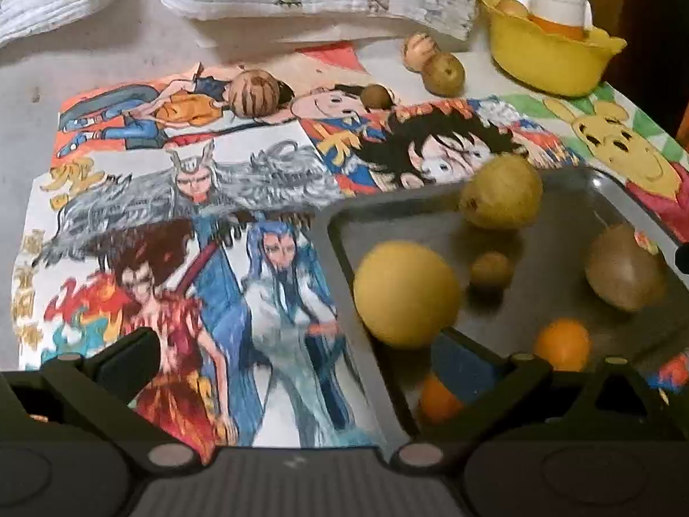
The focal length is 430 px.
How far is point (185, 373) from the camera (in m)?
0.22
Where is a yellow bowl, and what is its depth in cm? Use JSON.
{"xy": [555, 64], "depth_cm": 43.8}
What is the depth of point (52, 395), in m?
0.08
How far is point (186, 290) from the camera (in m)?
0.25
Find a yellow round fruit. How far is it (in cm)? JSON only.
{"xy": [405, 290], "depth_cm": 20.4}
